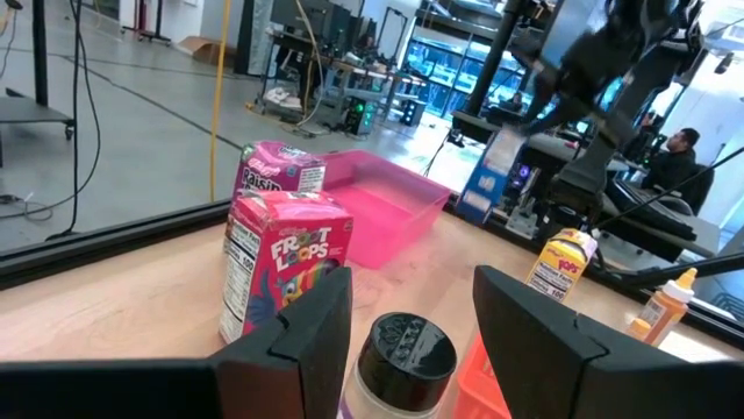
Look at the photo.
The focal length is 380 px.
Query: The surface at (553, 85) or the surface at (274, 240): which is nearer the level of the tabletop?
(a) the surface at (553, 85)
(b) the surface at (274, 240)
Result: (b)
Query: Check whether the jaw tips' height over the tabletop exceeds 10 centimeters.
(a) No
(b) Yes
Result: (b)
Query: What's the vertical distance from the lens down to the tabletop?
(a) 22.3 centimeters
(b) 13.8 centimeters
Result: (a)
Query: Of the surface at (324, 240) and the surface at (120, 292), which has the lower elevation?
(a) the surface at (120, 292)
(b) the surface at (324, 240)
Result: (a)
